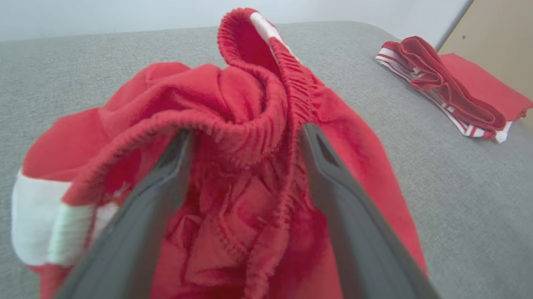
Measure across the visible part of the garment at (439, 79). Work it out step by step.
True span ≈ 17.0 cm
Edge pixels: (384, 43), (509, 125)
Apparent span = √((509 - 384)² + (125 - 43)²) = 149 px
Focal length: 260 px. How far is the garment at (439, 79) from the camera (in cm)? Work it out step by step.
Depth = focal length · true span / apparent span = 260 · 17.0 / 149 = 29.7 cm
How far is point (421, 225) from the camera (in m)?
0.192
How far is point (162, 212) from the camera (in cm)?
7.7
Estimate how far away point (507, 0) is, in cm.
89.4
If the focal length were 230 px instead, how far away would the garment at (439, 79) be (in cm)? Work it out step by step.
Depth = focal length · true span / apparent span = 230 · 17.0 / 149 = 26.2 cm
